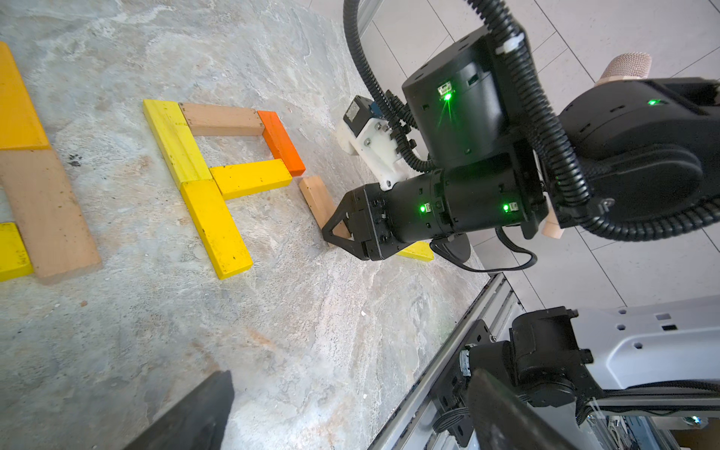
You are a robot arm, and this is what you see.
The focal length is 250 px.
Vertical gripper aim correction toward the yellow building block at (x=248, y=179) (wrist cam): up
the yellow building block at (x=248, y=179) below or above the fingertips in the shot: above
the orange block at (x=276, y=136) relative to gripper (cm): left by 9.5, up by 4.8, forward by 28.4
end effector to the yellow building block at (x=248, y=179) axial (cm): 20.9
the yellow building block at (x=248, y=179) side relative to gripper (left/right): left
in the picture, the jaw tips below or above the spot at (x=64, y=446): above
